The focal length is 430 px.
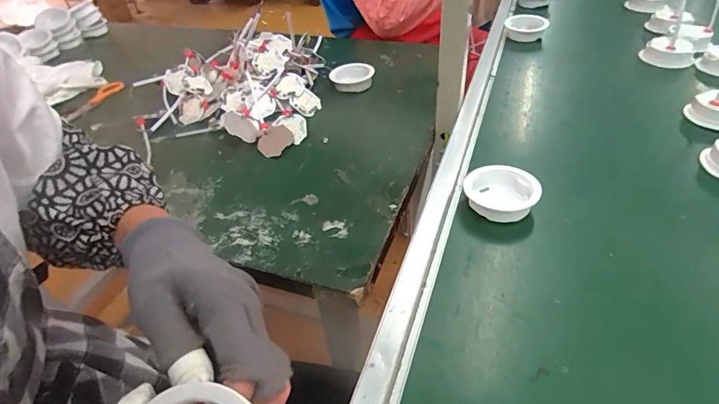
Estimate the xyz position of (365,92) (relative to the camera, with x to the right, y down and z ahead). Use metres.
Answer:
(0.011, -0.183, 0.719)

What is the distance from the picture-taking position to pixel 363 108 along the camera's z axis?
68.4cm

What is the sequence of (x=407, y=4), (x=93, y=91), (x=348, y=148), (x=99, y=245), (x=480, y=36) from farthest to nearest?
(x=480, y=36) > (x=407, y=4) > (x=93, y=91) > (x=348, y=148) > (x=99, y=245)

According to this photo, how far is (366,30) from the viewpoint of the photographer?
100.1 cm

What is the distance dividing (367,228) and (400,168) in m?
0.108

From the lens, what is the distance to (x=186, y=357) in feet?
0.742

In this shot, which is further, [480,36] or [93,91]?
[480,36]

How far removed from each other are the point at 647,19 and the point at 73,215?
940 millimetres

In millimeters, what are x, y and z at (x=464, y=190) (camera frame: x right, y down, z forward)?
(106, -12, 435)

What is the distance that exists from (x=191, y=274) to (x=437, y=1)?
88.1 centimetres

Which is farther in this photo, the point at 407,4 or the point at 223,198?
the point at 407,4

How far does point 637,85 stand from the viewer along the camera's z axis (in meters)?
0.679

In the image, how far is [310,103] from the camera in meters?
0.662

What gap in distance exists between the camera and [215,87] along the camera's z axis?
69.0cm

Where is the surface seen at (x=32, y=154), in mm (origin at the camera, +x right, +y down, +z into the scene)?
(-242, -35, 318)

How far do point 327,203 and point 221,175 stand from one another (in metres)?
0.153

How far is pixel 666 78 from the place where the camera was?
648mm

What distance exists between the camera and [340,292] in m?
0.412

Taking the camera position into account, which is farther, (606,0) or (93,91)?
(606,0)

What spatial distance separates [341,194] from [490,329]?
9.44 inches

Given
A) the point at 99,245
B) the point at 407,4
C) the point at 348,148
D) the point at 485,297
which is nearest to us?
the point at 99,245

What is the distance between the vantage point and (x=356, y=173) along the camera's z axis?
21.22 inches

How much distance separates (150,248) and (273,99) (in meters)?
0.418
